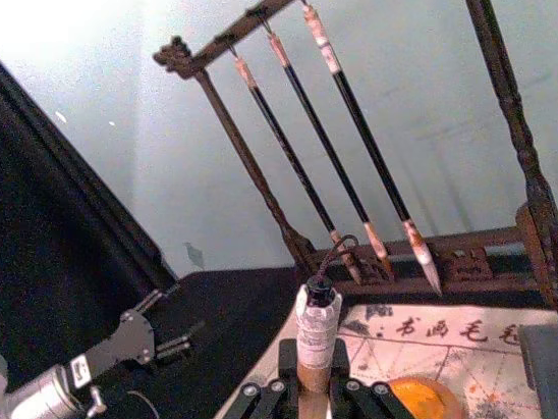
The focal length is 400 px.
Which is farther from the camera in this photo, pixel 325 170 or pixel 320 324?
pixel 325 170

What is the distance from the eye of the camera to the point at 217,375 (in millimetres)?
545

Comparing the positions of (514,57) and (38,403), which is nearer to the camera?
(514,57)

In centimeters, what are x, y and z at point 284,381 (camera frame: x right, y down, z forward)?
(0.2, 6.1, 13.9)

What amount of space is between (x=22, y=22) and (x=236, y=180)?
0.507 m

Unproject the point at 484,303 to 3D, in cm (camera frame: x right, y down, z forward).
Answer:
(20.5, 9.4, 38.9)

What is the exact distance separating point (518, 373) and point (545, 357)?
83 millimetres

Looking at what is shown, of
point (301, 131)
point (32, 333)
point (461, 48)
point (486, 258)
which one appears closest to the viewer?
point (486, 258)

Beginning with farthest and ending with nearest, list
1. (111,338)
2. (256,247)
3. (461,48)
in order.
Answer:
(256,247) → (111,338) → (461,48)

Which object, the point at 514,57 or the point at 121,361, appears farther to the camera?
the point at 121,361

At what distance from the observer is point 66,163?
934 millimetres

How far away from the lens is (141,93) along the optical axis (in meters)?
0.682

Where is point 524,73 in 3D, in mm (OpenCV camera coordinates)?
(213, -117, 340)

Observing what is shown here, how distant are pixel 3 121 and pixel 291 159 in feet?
2.685

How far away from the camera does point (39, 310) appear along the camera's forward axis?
2.920ft

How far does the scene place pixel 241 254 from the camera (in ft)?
2.606

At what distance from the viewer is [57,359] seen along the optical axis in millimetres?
896

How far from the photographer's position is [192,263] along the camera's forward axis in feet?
3.115

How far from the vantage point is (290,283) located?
652 mm

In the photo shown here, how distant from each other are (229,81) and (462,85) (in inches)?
11.92

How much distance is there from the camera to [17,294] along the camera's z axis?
2.865ft

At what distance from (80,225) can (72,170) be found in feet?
0.420

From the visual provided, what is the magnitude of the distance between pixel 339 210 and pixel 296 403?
442 mm
